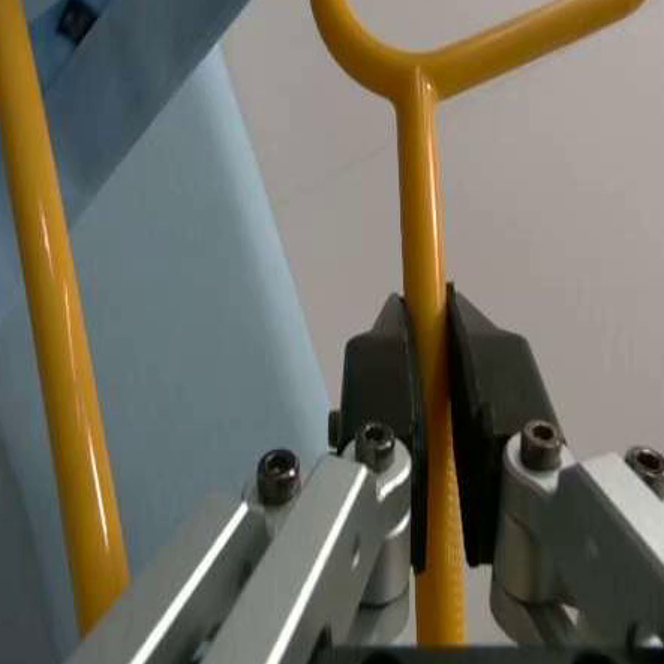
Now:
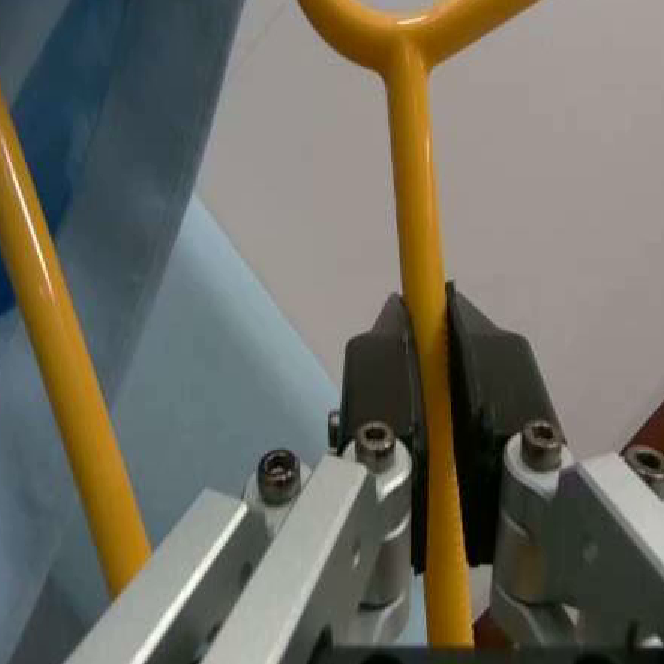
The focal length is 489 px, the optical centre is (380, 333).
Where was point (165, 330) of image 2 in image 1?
[225, 353]
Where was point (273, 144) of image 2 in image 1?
[371, 240]
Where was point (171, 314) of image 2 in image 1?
[236, 341]
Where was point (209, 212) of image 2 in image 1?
[296, 269]
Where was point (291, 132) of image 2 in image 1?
[390, 238]
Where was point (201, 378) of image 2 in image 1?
[244, 415]
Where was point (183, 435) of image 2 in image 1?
[209, 460]
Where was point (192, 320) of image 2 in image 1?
[253, 357]
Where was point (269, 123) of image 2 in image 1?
[373, 220]
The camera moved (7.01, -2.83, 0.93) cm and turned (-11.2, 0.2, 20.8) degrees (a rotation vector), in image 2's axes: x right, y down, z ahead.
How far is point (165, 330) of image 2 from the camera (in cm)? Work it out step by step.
Same point in image 1: (225, 353)
Lens distortion: small
With the camera's turn undone = (225, 353) rotated by (11.2, -0.2, -20.8) degrees = (223, 313)
Parallax in x = 223 - 165 = 58 px
Pixels from centre = 223 - 380 = -157 px
Depth = (focal length * move right - pixels from centre * move ahead) / parallax = (489 * 7.01 - (-157) * 0.93) / 58 = (3427.89 - (-146.01)) / 58 = 3573.9 / 58 = 61.6 cm
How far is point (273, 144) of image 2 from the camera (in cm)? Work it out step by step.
Same point in image 1: (371, 240)
Lens distortion: small, but non-square pixels can throw off triangulation
Estimated depth ≈ 64.9 cm
